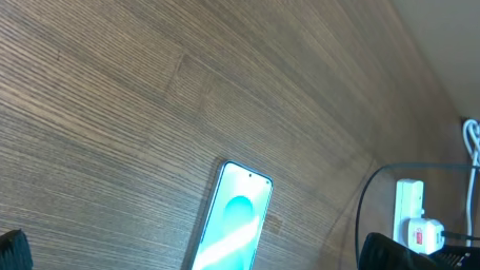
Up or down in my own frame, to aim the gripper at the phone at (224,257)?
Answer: Down.
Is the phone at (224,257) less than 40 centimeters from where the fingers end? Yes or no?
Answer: Yes.
